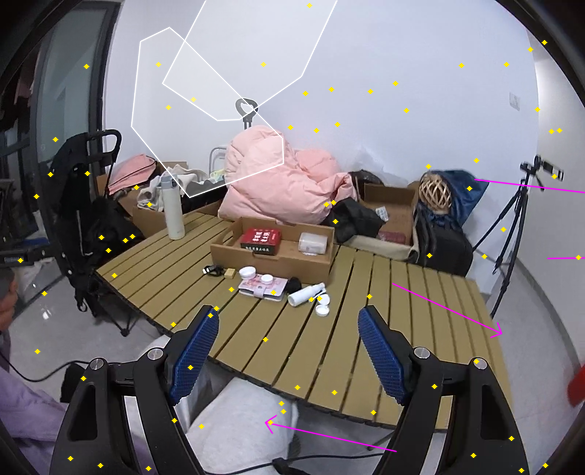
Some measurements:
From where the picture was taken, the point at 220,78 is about forty-three inches away.
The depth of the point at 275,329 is seventeen inches.
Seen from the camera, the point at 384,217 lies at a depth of thirty-two inches.
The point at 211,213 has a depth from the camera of forty inches.
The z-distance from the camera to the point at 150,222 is thirty-seven inches.
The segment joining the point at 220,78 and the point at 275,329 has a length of fifty-eight inches.
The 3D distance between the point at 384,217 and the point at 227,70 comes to fifty inches.
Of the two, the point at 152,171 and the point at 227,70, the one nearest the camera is the point at 227,70.
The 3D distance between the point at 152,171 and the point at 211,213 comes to thirty-one inches.
